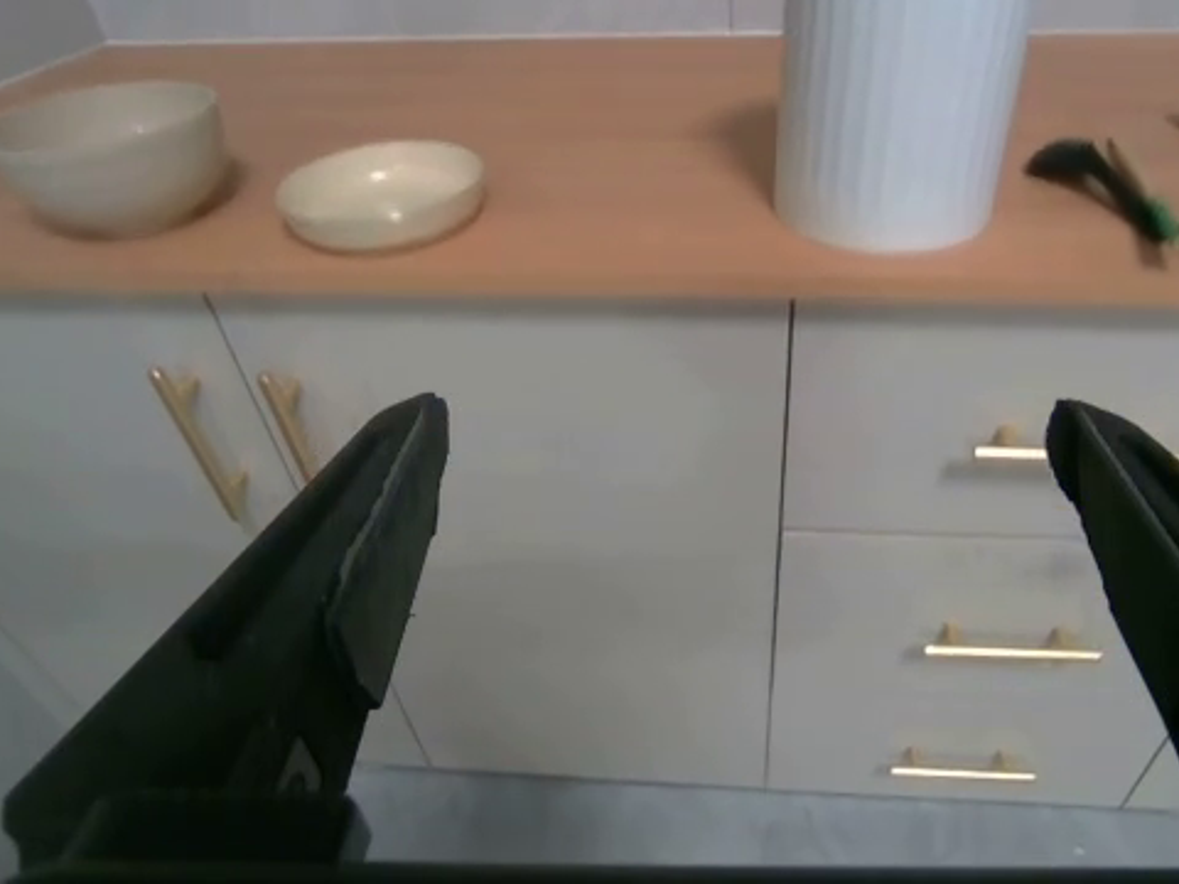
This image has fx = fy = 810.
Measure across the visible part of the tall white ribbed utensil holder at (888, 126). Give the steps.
Real span ≈ 12.8 cm
Opposite edges: (779, 126), (1008, 126)
Apparent span = 1008 − 779 = 229 px
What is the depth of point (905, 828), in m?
0.936
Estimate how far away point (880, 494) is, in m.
0.585
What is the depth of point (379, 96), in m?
0.753
